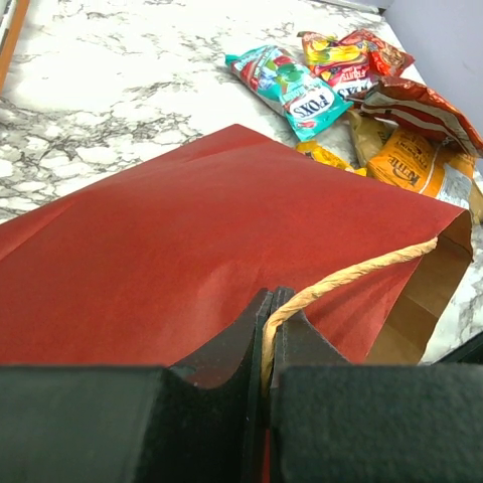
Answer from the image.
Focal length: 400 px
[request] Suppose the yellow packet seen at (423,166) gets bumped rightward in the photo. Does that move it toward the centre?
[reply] no
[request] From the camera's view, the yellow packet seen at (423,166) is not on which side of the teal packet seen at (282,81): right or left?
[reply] left
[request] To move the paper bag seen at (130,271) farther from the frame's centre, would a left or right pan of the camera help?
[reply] right
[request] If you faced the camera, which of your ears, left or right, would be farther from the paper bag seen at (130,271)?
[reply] left
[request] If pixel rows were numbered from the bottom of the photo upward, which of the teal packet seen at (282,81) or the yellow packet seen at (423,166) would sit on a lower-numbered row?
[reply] the yellow packet
